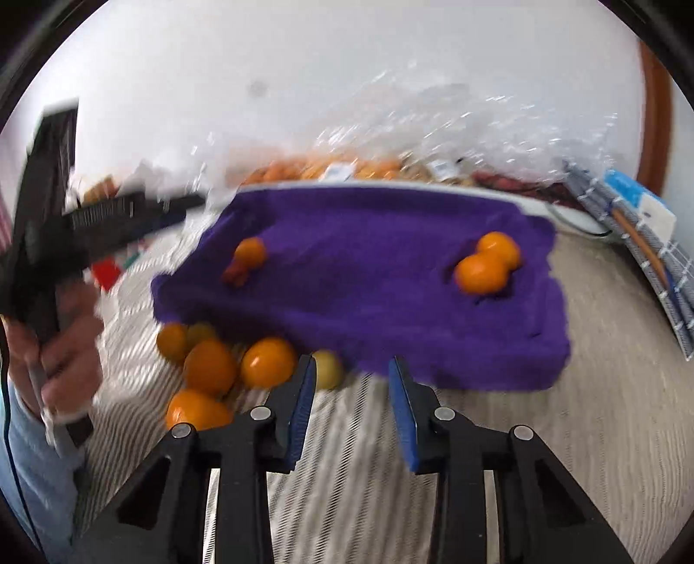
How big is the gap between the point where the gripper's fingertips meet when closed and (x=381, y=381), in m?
0.046

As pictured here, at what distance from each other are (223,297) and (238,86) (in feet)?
1.552

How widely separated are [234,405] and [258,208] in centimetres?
24.5

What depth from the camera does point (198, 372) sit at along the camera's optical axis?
0.494 feet

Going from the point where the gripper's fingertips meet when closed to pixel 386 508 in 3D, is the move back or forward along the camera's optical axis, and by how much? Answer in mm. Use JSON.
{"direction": "back", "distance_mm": 22}

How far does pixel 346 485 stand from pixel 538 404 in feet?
0.426

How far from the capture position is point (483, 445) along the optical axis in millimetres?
63

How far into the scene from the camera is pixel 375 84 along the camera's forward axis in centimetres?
34.8

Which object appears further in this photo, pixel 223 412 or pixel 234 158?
pixel 234 158

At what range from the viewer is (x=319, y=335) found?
16.1cm

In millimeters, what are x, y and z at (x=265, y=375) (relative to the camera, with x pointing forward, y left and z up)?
(157, 55, -51)

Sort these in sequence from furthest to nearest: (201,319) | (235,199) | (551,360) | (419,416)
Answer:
(235,199)
(201,319)
(551,360)
(419,416)

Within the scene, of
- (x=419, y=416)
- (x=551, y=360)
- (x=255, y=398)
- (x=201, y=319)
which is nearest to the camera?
(x=419, y=416)

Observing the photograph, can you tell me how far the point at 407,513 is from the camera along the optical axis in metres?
0.104

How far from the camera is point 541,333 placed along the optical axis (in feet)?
0.488

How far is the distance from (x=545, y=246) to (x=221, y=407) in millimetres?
332

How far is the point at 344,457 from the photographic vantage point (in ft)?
0.434

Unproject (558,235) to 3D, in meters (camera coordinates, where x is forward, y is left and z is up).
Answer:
(0.263, -0.266, 0.077)

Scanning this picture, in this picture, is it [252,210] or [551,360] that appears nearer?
[551,360]

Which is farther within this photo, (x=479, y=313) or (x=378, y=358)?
(x=479, y=313)

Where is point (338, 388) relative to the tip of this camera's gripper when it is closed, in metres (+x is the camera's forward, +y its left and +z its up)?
(0.037, 0.010, -0.024)

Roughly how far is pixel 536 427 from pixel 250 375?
0.188m

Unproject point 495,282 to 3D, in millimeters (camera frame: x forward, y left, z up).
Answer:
(179, -106, 9)

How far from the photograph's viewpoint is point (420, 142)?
0.360 meters

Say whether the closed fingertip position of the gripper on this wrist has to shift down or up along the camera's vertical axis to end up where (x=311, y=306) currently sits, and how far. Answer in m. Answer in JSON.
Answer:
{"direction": "up", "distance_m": 0.027}

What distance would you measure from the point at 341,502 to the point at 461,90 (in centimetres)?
52.9

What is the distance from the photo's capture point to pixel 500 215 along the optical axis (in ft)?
0.810
